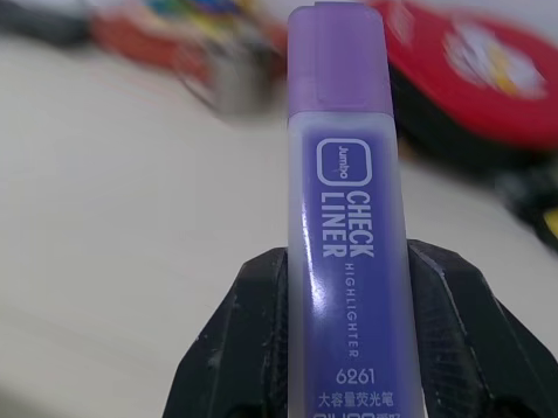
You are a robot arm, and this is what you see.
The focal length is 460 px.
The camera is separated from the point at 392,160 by 0.100 m.
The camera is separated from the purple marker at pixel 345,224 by 0.091 m.
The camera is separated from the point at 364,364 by 0.081 m.
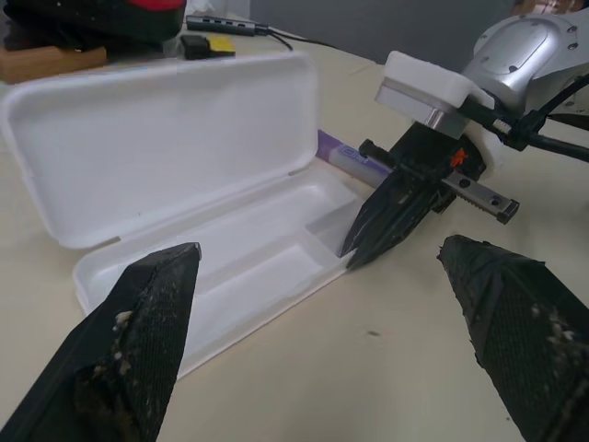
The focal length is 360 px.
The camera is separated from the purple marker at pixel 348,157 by 0.344 m.
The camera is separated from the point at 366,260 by 0.243 m.
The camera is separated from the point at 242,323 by 0.191 m.
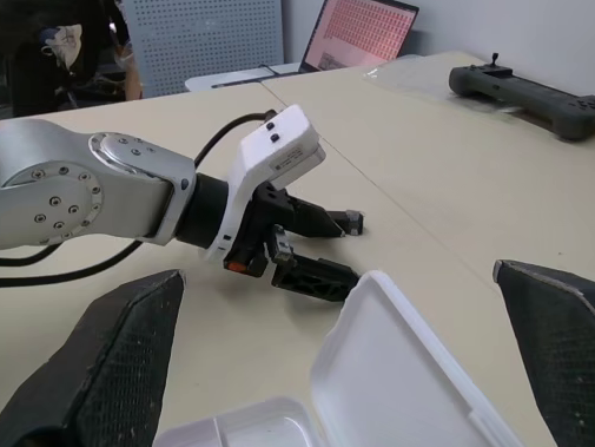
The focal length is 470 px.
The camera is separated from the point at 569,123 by 0.550 m.
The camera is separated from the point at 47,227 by 0.248 m.
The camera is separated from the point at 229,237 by 0.301 m.
